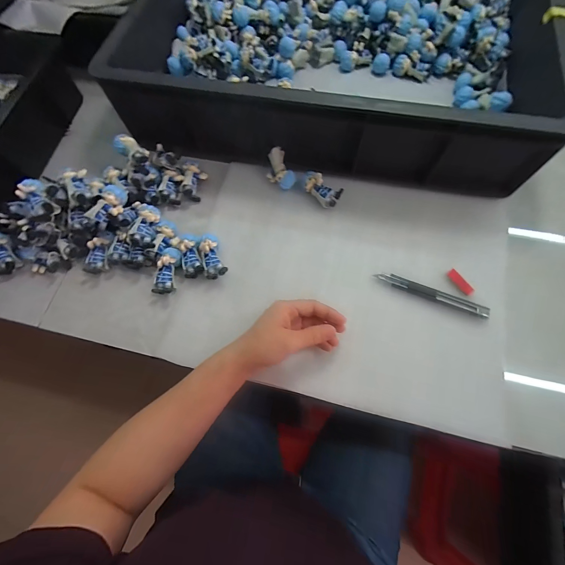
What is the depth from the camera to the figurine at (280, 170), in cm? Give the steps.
Edge pixels: (270, 150), (291, 188)
Actual span across the line of sight ≈ 6.4 cm
Span in pixels = sqrt((291 - 270)^2 + (188 - 150)^2) = 43 px
Focal length ≈ 280 px
Distance from the camera = focal length * actual span / span in pixels = 280 * 6.4 / 43 = 41.7 cm
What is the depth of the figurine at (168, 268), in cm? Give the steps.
Edge pixels: (171, 247), (162, 294)
Actual span across the line of sight ≈ 6.2 cm
Span in pixels = sqrt((171 - 162)^2 + (294 - 247)^2) = 48 px
Distance from the camera = focal length * actual span / span in pixels = 280 * 6.2 / 48 = 36.2 cm
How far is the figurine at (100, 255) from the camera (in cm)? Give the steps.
Edge pixels: (102, 231), (94, 274)
Actual span across the line of sight ≈ 5.8 cm
Span in pixels = sqrt((102 - 94)^2 + (274 - 231)^2) = 44 px
Distance from the camera = focal length * actual span / span in pixels = 280 * 5.8 / 44 = 36.9 cm
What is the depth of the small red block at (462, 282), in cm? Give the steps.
Edge pixels: (448, 270), (471, 295)
Actual span across the line of sight ≈ 4.3 cm
Span in pixels = sqrt((471 - 448)^2 + (295 - 270)^2) = 34 px
Distance from the camera = focal length * actual span / span in pixels = 280 * 4.3 / 34 = 35.4 cm
